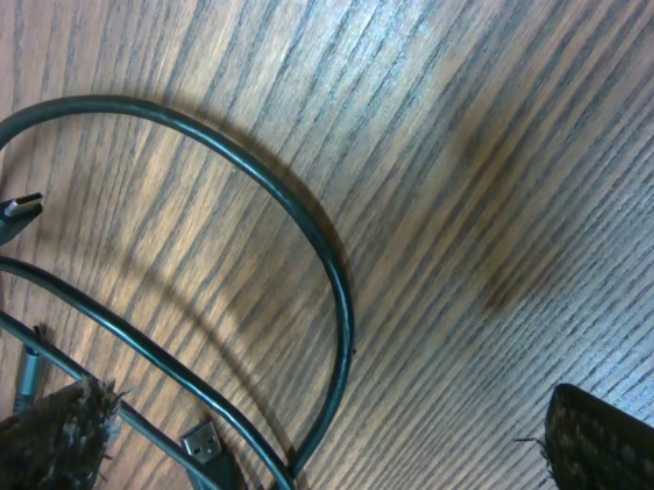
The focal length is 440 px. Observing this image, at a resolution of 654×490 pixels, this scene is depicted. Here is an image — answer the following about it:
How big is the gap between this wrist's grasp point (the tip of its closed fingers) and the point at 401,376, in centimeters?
4.6

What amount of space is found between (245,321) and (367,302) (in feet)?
0.138

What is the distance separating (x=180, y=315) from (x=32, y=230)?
64 mm

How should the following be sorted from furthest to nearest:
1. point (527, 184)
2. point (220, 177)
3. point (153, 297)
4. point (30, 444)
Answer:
point (153, 297) → point (220, 177) → point (527, 184) → point (30, 444)

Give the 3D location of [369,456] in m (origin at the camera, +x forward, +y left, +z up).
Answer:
(0.149, -0.015, -0.072)

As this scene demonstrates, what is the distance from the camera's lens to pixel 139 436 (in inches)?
7.06

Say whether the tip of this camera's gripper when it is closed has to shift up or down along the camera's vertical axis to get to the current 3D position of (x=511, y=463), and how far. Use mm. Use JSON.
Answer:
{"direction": "down", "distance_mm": 33}

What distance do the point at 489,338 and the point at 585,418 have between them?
0.139 feet

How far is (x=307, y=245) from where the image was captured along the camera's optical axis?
130mm

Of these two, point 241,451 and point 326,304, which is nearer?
point 326,304

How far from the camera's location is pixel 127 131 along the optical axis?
0.135m

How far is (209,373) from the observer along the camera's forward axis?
157mm

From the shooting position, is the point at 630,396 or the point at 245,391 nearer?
the point at 630,396

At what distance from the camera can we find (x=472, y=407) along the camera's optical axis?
0.132m

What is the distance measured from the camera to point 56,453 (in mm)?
77

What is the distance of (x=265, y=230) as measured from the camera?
132 millimetres

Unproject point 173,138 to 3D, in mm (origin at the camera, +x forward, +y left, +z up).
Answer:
(131, 45, 32)

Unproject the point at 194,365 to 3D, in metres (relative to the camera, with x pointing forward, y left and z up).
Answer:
(0.158, 0.047, -0.043)

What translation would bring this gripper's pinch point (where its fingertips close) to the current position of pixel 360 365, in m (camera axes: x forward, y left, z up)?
(0.043, -0.009, -0.003)

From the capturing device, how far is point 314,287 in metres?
0.134

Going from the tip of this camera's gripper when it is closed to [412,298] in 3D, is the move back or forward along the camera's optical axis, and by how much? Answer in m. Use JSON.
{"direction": "forward", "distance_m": 0.031}

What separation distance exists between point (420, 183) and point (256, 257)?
54mm

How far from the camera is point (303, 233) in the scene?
0.129 meters

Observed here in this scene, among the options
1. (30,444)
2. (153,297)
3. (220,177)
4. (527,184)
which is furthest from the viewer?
(153,297)

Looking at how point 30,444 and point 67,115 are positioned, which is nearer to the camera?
point 30,444

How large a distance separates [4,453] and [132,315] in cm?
9.6
